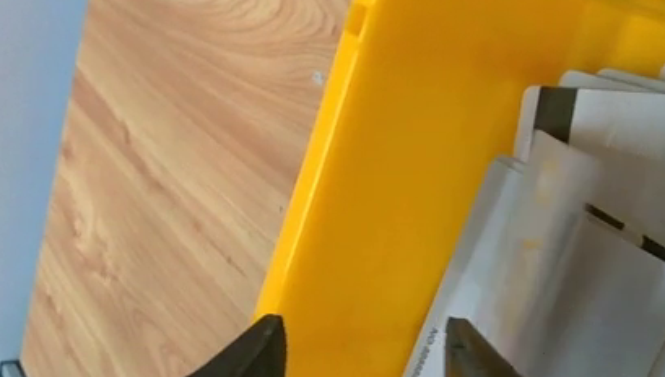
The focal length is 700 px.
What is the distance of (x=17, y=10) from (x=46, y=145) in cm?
10.6

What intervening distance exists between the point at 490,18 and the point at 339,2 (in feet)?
0.44

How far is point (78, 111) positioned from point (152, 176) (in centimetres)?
13.6

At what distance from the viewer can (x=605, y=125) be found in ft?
0.58

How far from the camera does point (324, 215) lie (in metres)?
0.18

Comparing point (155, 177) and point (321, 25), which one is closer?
point (321, 25)

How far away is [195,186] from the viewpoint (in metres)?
0.39

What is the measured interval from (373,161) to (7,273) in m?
0.53

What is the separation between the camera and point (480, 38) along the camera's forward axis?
0.18m

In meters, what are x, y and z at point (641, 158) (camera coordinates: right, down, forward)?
(0.077, -0.008, 0.168)

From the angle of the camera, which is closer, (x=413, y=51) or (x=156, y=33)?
(x=413, y=51)

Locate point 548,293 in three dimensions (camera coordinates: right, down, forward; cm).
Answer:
(5.9, 2.9, 18.5)

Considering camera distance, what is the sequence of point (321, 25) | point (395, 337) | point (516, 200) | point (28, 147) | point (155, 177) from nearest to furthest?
1. point (516, 200)
2. point (395, 337)
3. point (321, 25)
4. point (155, 177)
5. point (28, 147)

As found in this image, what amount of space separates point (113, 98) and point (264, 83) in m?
0.18

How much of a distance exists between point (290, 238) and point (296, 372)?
0.04 meters

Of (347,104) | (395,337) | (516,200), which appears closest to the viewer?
(347,104)

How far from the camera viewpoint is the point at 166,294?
0.41m

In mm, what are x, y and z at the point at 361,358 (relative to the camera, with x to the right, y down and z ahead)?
(9, 53, 215)

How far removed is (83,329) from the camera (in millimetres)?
509

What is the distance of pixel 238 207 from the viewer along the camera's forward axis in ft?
1.16

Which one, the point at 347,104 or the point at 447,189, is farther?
the point at 447,189

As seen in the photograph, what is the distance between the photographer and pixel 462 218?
0.692ft

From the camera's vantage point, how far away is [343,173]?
180 mm
